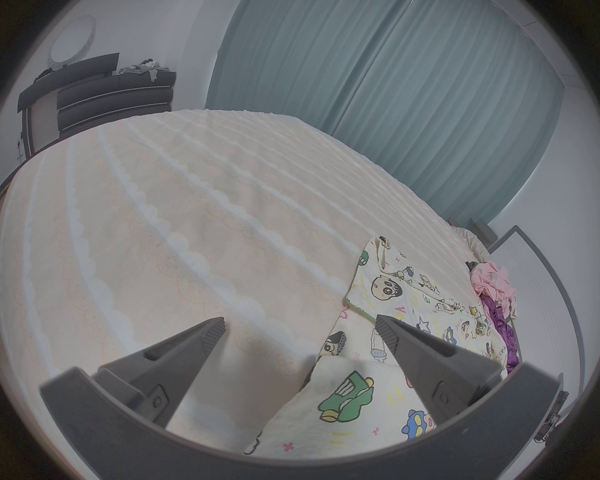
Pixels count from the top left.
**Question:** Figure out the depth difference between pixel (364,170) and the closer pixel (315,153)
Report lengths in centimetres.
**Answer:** 13.7

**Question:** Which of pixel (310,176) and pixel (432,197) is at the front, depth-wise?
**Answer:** pixel (310,176)

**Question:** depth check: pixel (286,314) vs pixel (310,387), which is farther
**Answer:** pixel (286,314)

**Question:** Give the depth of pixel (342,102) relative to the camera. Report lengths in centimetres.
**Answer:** 102.4

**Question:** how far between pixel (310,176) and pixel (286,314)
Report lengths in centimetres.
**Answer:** 28.5

